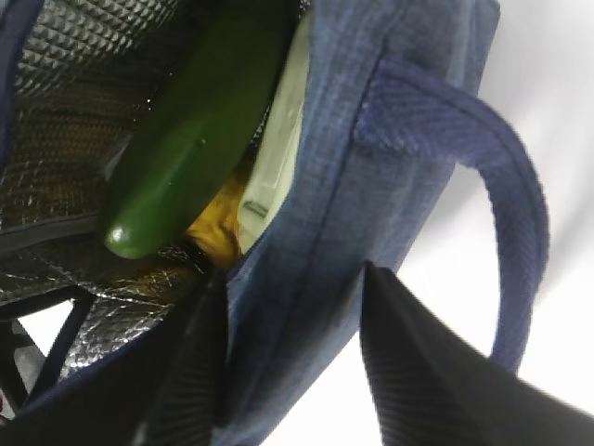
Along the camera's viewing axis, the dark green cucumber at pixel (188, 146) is 7.2 in out.
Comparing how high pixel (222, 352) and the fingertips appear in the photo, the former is lower.
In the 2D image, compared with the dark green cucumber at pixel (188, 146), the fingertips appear lower.
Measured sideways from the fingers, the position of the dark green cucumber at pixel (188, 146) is 1.6 in left.
